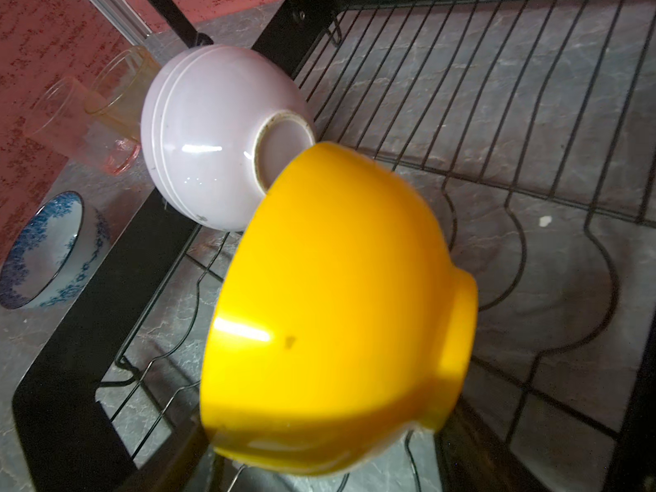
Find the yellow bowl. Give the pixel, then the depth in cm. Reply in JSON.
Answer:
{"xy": [333, 306], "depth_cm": 6.1}

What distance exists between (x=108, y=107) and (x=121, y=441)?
0.262 metres

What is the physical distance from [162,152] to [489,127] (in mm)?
202

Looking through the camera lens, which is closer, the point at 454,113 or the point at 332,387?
the point at 332,387

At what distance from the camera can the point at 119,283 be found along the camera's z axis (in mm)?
205

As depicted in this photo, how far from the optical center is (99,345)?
0.210m

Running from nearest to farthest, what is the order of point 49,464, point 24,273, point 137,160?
point 49,464 → point 24,273 → point 137,160

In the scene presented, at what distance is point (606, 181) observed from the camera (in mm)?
153

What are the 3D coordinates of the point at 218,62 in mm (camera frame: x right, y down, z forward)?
(-59, -92, 147)

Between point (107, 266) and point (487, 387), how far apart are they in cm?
25.0

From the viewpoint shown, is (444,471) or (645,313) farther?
(645,313)

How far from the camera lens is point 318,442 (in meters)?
0.065

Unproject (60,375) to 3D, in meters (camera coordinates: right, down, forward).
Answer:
(-0.188, 0.085, 0.197)

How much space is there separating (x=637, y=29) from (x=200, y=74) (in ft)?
0.860

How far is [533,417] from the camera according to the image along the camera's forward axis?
0.454ft

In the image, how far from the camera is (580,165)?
0.160 m

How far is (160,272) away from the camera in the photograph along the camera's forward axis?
0.227 m

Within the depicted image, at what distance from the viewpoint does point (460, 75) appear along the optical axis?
204mm
